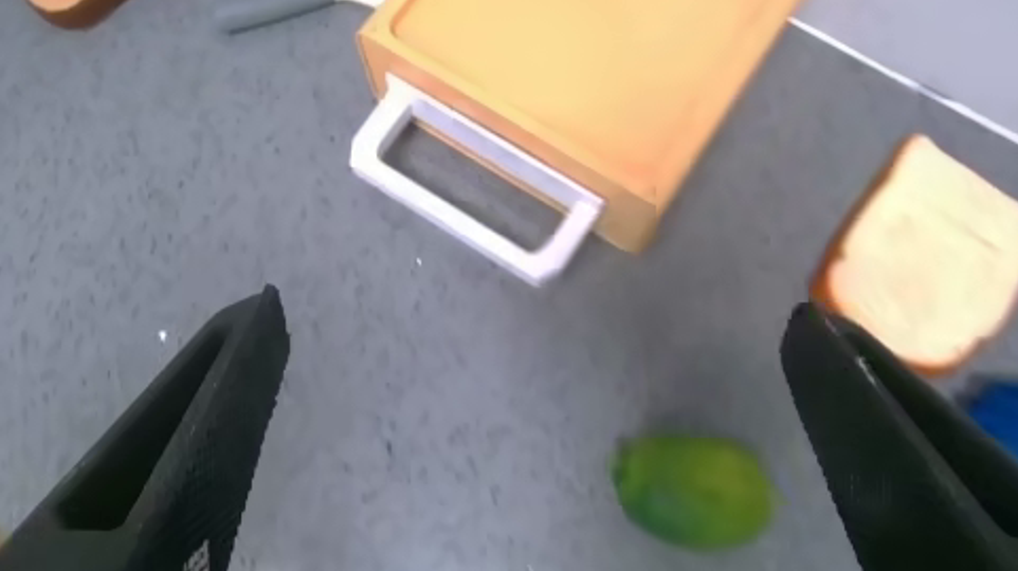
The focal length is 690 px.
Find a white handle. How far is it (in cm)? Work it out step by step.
Position in the image: (405, 104)
Edge pixels: (366, 121), (577, 247)
Size in pixels = √((577 − 366)² + (247 − 121)²) = 246 px
Physical size ≈ 14.7 cm
Distance = focal length × physical size / size in pixels = 690 × 14.7 / 246 = 41.2 cm
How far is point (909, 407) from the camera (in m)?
0.095
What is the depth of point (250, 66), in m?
0.468
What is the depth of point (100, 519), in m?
0.080
